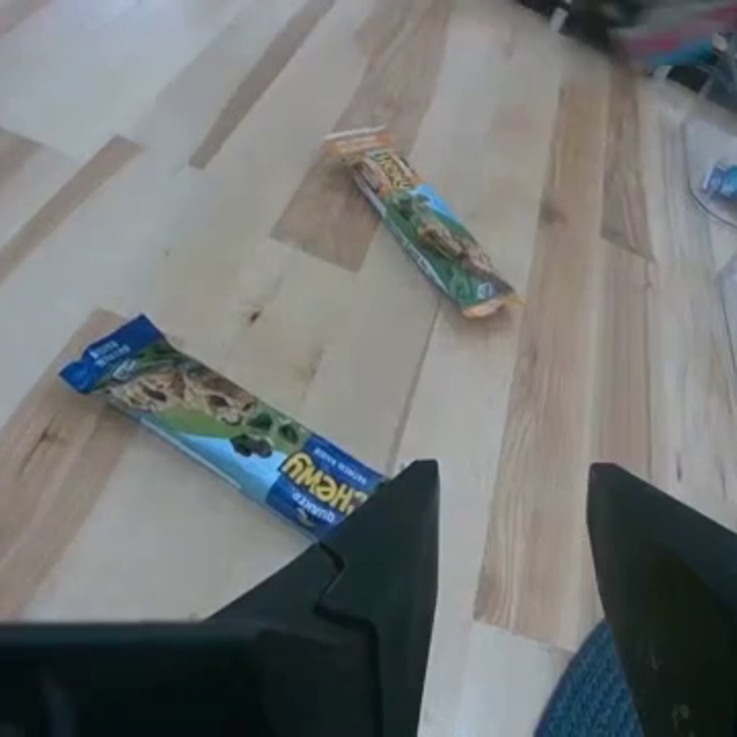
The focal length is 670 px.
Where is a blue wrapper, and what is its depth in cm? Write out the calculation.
Position in the image: (289, 469)
Endpoints: (198, 459), (244, 391)
Span in pixels = sqrt((244 - 198)**2 + (459 - 391)**2) = 82 px
Physical span ~ 2.9 cm
Distance = focal length * physical span / span in pixels = 670 * 2.9 / 82 = 23.7 cm
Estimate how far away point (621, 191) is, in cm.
47.1
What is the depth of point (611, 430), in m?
0.331
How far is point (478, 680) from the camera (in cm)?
23.5
